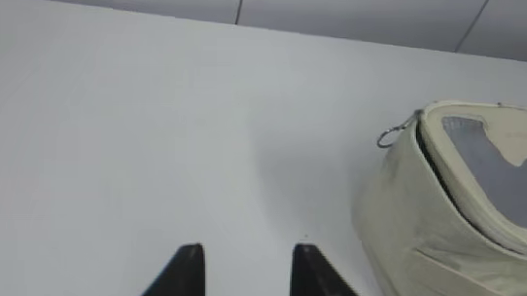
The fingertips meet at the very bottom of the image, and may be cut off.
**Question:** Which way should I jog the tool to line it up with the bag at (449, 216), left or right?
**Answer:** Confirmed: right.

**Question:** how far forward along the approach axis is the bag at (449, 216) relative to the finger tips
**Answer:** 0.199 m from the fingertips.

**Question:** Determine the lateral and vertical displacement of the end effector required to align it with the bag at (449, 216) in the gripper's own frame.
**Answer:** The gripper should go 0.145 m to the right and 0.091 m down.

